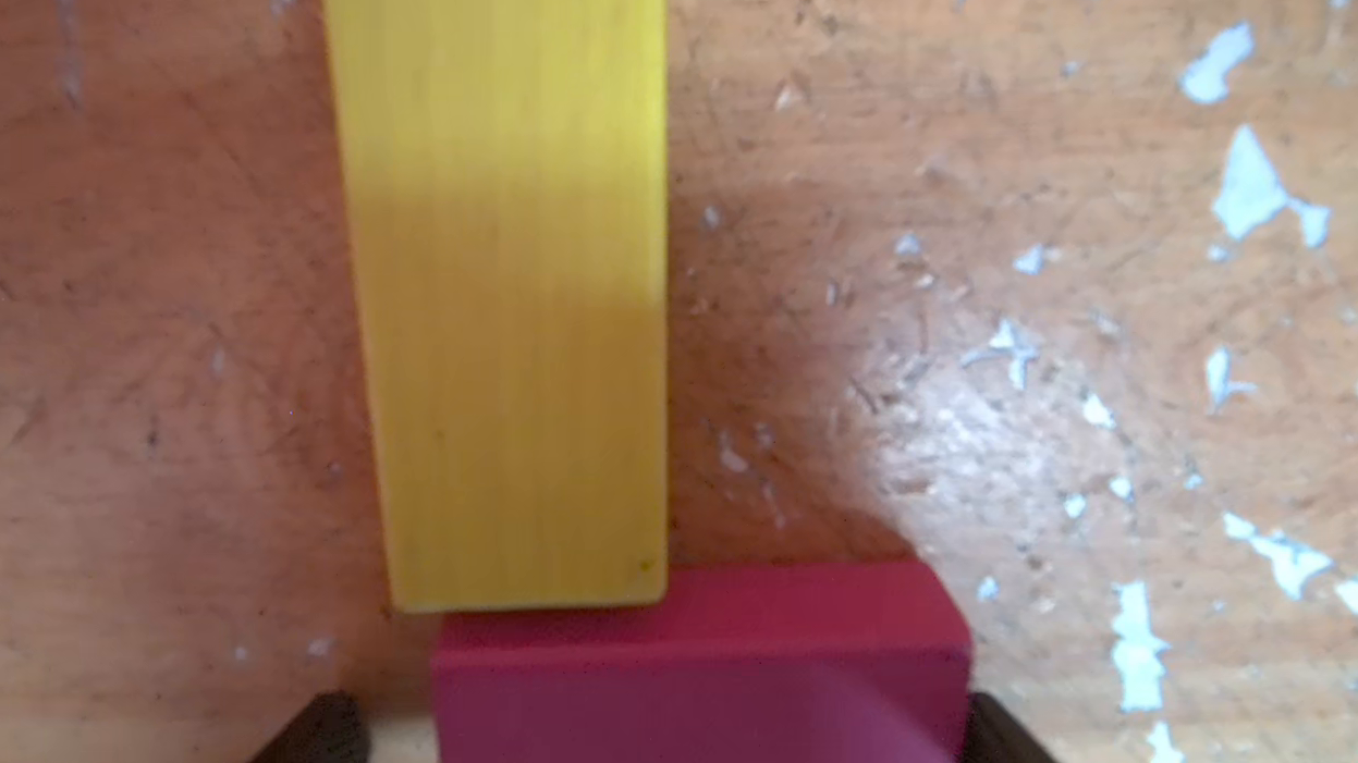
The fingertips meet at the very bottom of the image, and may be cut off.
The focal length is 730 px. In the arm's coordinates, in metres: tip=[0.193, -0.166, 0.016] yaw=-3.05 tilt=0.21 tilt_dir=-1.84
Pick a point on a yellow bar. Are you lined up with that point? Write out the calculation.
Yellow bar: pixel (509, 135)
Spot straight below the gripper: (649, 730)
Error right in the picture ≈ -0.013 m
Error up in the picture ≈ 0.071 m
Picture right, in the arm's axes = (cos(yaw), sin(yaw)) = (cos(-3.05), sin(-3.05)) = (-0.996, -0.091)
Picture up, in the arm's axes = (-sin(yaw), cos(yaw)) = (0.091, -0.996)
Move = error right × picture right + error up × picture up = -0.013 × (-0.996, -0.091) + 0.071 × (0.091, -0.996) = (0.019, -0.070) m
Goal = tip + move = (0.193, -0.166) + (0.019, -0.070) = (0.212, -0.236) m
Distance to move = √(0.019² + (-0.070)²) = 0.073 m
Lined up (within 0.02 m)? 0.073 ≥ 0.02, so no
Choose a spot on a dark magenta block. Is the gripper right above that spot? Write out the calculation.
Dark magenta block: pixel (694, 718)
Spot straight below the gripper: (649, 730)
Error right in the picture ≈ 0.004 m
Error up in the picture ≈ 0.013 m
Picture right, in the arm's axes = (cos(yaw), sin(yaw)) = (cos(-3.05), sin(-3.05)) = (-0.996, -0.091)
Picture up, in the arm's axes = (-sin(yaw), cos(yaw)) = (0.091, -0.996)
Move = error right × picture right + error up × picture up = 0.004 × (-0.996, -0.091) + 0.013 × (0.091, -0.996) = (-0.003, -0.013) m
Goal = tip + move = (0.193, -0.166) + (-0.003, -0.013) = (0.190, -0.179) m
Distance to move = √((-0.003)² + (-0.013)²) = 0.013 m
Lined up (within 0.02 m)? 0.013 < 0.02, so yes
